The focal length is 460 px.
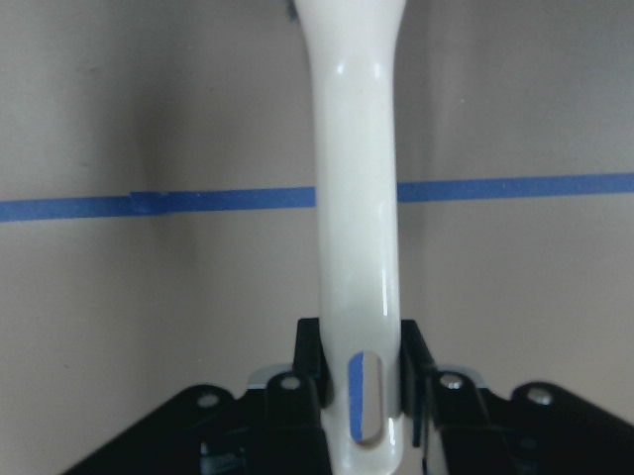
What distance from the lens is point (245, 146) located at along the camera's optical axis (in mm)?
205

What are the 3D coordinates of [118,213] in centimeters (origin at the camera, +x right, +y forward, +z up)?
(-9.5, 21.2, 1.1)

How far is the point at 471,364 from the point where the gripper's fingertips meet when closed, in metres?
0.12

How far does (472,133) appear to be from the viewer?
0.683 ft

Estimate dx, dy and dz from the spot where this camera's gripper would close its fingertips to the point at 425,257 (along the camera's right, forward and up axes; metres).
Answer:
(0.038, 0.071, 0.028)

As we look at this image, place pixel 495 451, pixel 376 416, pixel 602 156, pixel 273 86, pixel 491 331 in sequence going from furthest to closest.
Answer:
pixel 491 331, pixel 602 156, pixel 273 86, pixel 376 416, pixel 495 451

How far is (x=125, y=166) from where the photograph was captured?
20.4cm

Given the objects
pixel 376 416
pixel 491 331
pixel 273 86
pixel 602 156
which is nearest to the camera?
pixel 376 416

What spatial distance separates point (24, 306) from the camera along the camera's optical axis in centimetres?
22.7

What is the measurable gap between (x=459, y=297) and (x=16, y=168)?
216mm

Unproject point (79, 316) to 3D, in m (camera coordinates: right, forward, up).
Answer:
(-0.122, 0.231, -0.040)

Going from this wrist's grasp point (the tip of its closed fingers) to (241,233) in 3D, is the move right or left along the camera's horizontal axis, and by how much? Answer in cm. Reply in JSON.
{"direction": "left", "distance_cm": 5.1}

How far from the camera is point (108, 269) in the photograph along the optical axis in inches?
8.76

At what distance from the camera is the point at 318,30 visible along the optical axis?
0.418 ft

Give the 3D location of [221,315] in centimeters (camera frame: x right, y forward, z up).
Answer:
(-5.3, 23.6, -4.0)

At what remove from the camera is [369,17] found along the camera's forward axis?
0.12 meters

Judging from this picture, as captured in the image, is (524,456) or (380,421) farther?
(380,421)

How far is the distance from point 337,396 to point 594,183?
0.17 meters

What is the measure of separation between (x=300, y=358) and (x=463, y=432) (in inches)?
2.17

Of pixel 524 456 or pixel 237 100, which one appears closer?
pixel 524 456

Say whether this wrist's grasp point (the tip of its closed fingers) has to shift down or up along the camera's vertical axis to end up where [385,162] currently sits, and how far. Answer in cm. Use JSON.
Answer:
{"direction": "up", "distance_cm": 5.9}

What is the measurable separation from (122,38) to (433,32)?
12.6 cm

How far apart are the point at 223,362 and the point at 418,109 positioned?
0.16 metres

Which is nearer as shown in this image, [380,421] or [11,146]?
[380,421]

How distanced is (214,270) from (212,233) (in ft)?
0.07

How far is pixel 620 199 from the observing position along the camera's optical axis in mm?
225

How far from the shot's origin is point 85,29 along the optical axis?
0.18m
